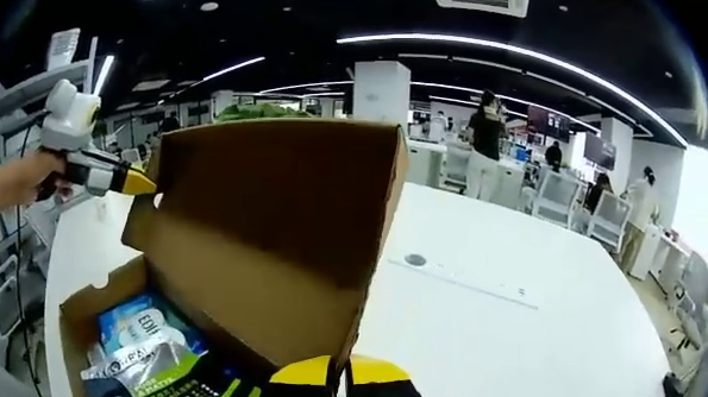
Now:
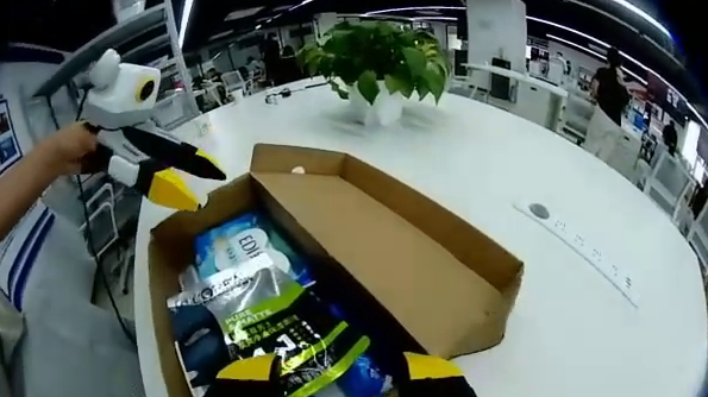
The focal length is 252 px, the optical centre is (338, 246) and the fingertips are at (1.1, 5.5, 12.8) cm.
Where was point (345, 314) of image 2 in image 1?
[237, 373]
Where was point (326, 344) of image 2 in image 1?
out of view
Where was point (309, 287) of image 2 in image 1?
[204, 355]
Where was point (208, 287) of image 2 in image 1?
[116, 360]
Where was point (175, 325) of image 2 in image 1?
[91, 395]
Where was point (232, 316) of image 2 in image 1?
[140, 385]
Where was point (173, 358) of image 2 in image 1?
out of view
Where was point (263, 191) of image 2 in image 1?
[155, 271]
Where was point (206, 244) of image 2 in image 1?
[109, 323]
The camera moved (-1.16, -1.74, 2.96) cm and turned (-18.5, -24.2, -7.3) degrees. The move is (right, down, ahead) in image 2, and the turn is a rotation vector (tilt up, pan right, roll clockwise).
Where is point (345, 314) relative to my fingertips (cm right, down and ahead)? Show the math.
Match in image 1: (237, 373)
Lens distortion: too large to triangulate
Depth by eye ≈ 18.7 cm
Right of the camera ≈ 0.6 cm
Down from the camera ≈ 5.2 cm
From the fingertips = (right, down, depth) − fingertips = (0.6, 5.2, 18.7) − (1.1, 5.5, 12.8) = (-0.5, -0.3, 5.9) cm
Between the fingers? no
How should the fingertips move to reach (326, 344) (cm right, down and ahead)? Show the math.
Match in image 1: out of view, so can't triangulate
Depth by eye ≈ 16.1 cm
Right of the camera ≈ -0.8 cm
Down from the camera ≈ 6.6 cm
From the fingertips = (right, down, depth) − fingertips = (-0.8, 6.6, 16.1) − (1.1, 5.5, 12.8) = (-1.9, 1.1, 3.3) cm
Between the fingers? no
